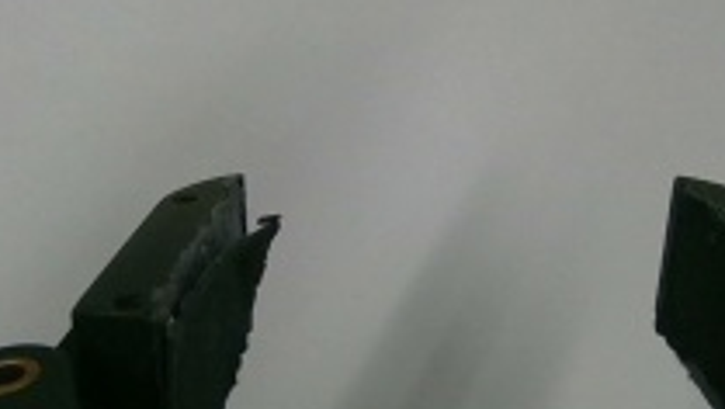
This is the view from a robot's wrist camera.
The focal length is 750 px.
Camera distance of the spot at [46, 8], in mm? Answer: 206 mm from the camera.
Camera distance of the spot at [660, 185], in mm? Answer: 188 mm from the camera.
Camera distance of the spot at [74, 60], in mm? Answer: 199 mm from the camera.
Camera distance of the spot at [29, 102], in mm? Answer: 192 mm from the camera.
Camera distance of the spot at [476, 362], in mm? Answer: 167 mm from the camera.
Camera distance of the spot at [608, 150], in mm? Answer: 192 mm from the camera.
